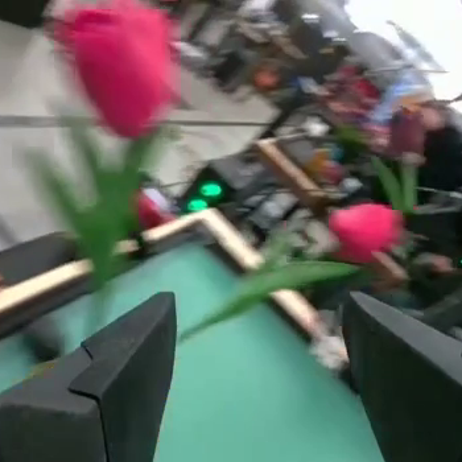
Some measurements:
Projected onto the approach axis, the distance from the fingertips to the broad green leaf at (295, 275) comes to 0.170 metres.
The lateral move that lines the hand up with the broad green leaf at (295, 275) is 0.036 metres right.
